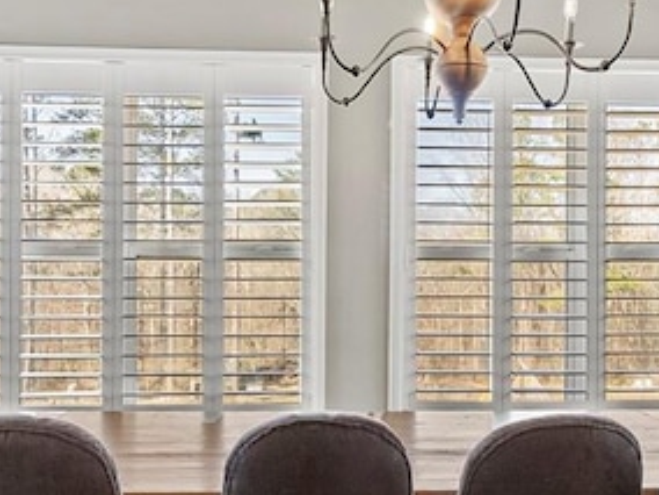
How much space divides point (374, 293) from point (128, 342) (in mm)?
1098

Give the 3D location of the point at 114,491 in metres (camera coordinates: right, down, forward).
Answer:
(-0.46, 0.53, 1.79)

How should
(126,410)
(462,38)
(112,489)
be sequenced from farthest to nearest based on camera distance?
(126,410)
(462,38)
(112,489)

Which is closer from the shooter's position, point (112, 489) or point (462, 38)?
point (112, 489)

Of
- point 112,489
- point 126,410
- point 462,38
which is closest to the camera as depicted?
point 112,489

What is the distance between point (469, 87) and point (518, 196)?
1.58 m

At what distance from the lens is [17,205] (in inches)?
144

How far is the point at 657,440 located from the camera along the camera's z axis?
269 cm

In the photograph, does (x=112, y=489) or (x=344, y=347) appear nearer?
(x=112, y=489)

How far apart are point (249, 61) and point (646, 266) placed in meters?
1.99

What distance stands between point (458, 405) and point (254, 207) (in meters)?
1.25

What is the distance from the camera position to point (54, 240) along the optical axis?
12.1ft

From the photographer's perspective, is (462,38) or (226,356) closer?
(462,38)

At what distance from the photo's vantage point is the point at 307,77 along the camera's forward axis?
3781 millimetres

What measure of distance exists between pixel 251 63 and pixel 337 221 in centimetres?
78

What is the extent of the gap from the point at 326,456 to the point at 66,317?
7.21 feet

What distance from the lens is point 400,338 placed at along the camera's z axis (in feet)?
12.3

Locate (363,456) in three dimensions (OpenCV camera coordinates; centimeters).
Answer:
(7, 45, 179)

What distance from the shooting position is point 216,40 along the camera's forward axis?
3.77 metres

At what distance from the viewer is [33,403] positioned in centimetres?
363

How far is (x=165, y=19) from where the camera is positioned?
12.4 feet

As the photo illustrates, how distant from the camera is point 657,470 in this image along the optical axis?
2.26 metres

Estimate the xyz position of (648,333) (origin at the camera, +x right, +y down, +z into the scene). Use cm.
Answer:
(144, 39, 385)
